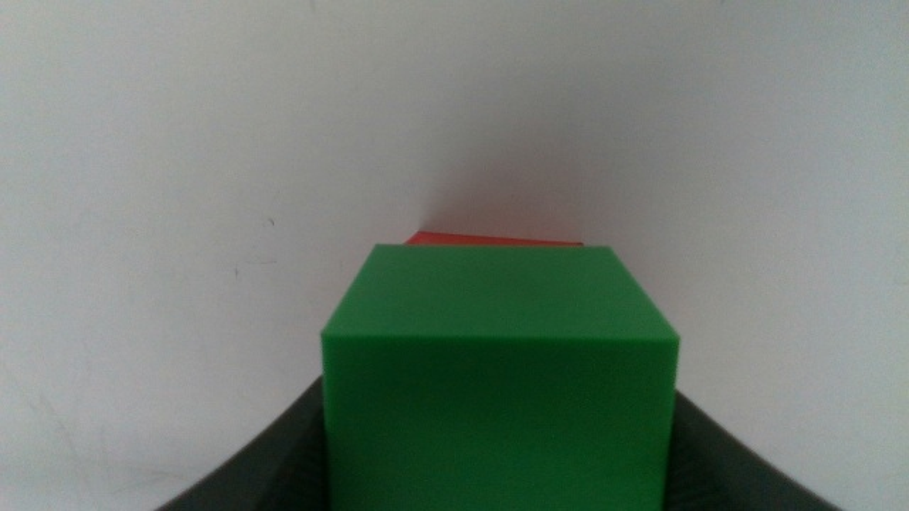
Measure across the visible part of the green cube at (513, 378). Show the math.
Real span ≈ 5.4 cm
Edge pixels: (323, 378), (675, 378)
Span in the image = 675 - 323 = 352 px
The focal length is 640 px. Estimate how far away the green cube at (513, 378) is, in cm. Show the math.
Depth = focal length × real span / span in the image = 640 × 5.4 / 352 = 9.8 cm
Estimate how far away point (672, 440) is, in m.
0.098
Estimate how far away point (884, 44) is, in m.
0.176
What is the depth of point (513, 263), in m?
0.139
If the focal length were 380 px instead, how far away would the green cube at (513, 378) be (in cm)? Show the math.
Depth = focal length × real span / span in the image = 380 × 5.4 / 352 = 5.8 cm
